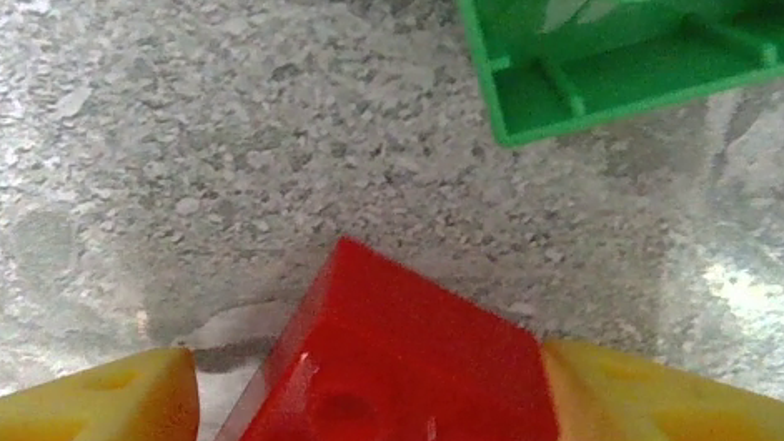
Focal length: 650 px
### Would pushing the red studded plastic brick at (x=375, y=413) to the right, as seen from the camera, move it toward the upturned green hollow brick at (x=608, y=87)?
Yes

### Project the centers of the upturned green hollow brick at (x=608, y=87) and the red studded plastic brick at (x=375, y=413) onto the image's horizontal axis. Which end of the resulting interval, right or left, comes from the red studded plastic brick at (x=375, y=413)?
Left

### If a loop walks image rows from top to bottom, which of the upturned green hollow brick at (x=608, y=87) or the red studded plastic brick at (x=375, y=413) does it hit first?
The upturned green hollow brick

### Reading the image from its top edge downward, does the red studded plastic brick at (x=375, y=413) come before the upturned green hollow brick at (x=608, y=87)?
No

